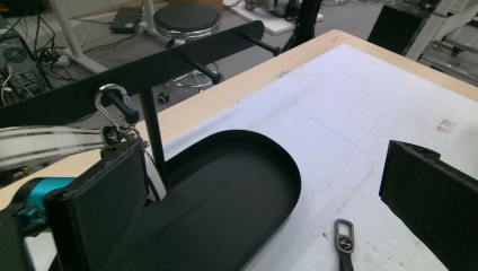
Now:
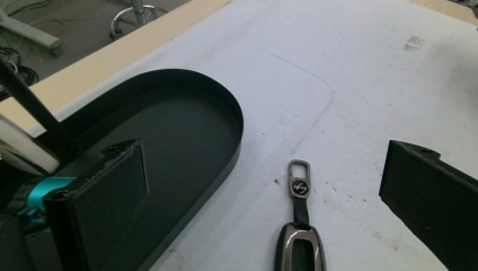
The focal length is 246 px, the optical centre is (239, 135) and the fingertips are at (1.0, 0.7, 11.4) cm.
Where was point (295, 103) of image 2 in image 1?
[340, 168]
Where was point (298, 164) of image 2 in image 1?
[343, 222]
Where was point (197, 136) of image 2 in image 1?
[260, 187]
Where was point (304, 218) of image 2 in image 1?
[349, 270]
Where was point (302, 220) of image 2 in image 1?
out of view
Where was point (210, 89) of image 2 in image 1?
[271, 149]
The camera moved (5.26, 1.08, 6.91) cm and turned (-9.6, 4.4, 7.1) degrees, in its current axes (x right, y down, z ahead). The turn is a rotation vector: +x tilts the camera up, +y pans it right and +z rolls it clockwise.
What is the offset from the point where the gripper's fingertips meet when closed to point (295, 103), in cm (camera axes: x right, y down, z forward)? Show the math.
Match in image 1: (340, 168)
Lens distortion: small
Corrected for the turn = (340, 168) rotated by (9.6, -4.4, -7.1) degrees = (319, 115)
Shift in x = 319 - 295 = 24 px
Pixels from centre = 319 - 239 = 80 px
Depth = (focal length * move right - pixels from centre * move ahead) / shift = (246 * 5.26 - 80 * 6.91) / 24 = (1293.96 - 552.8) / 24 = 741.16 / 24 = 30.9 cm
Right of the camera = (x - centre x) * depth / focal length = (295 - 239) * 30.9 / 246 = 7.0 cm
Down from the camera = (y - centre y) * depth / focal length = (103 - 135) * 30.9 / 246 = -4.0 cm
Offset = (right, down, depth) - fingertips = (7.0, -4.0, 30.9) - (1.0, 0.7, 11.4) = (6.0, -4.7, 19.5) cm
Between the fingers? no
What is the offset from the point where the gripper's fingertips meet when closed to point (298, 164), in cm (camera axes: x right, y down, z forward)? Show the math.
Match in image 1: (343, 222)
Lens distortion: small
Corrected for the turn = (343, 222) rotated by (9.6, -4.4, -7.1) degrees = (325, 165)
Shift in x = 325 - 298 = 27 px
Pixels from centre = 325 - 239 = 86 px
Depth = (focal length * move right - pixels from centre * move ahead) / shift = (246 * 5.26 - 86 * 6.91) / 27 = (1293.96 - 594.26) / 27 = 699.7 / 27 = 25.9 cm
Right of the camera = (x - centre x) * depth / focal length = (298 - 239) * 25.9 / 246 = 6.2 cm
Down from the camera = (y - centre y) * depth / focal length = (164 - 135) * 25.9 / 246 = 3.1 cm
Offset = (right, down, depth) - fingertips = (6.2, 3.1, 25.9) - (1.0, 0.7, 11.4) = (5.2, 2.4, 14.5) cm
Between the fingers? no
